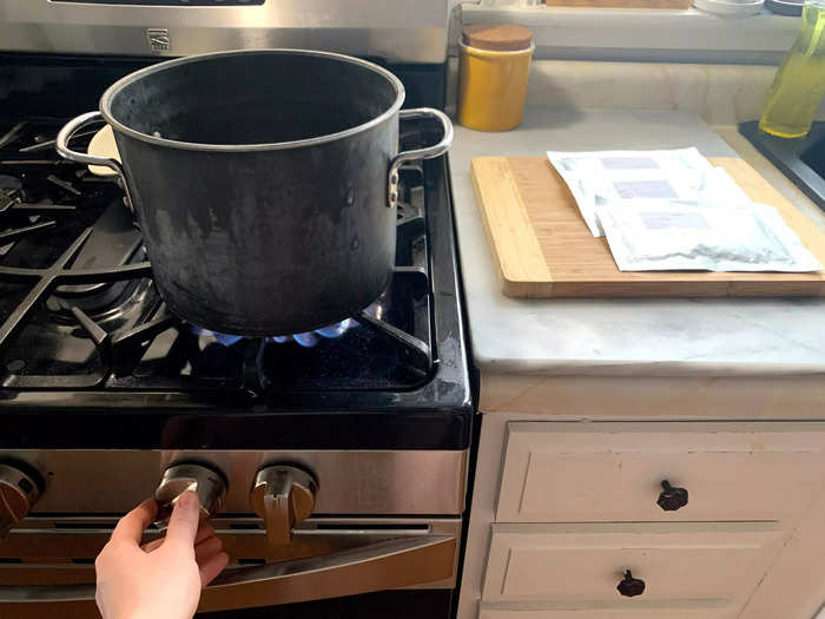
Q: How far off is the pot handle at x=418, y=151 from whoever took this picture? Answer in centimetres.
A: About 71.3 cm.
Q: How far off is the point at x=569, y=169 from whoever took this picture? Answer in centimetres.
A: About 101.9 cm.
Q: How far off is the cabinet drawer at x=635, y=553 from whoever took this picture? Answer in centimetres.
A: About 93.7 cm.
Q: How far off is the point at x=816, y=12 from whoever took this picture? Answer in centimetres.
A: About 110.5 cm.
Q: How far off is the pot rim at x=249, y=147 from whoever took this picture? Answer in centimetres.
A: About 62.7 cm.
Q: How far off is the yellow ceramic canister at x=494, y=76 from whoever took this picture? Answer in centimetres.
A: About 112.7 cm.
